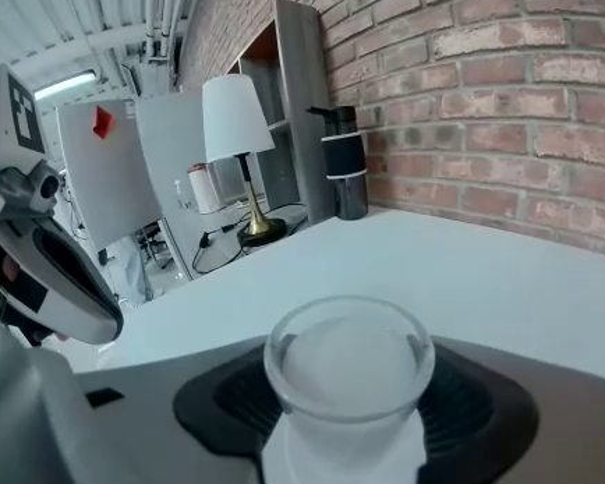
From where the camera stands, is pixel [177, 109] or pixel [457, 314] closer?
pixel [457, 314]

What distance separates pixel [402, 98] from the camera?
35.0 centimetres

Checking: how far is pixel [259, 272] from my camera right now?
35.8 centimetres

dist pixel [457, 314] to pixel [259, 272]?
29.4 centimetres

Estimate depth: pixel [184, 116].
130.1 centimetres

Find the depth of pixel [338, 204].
48.5 centimetres

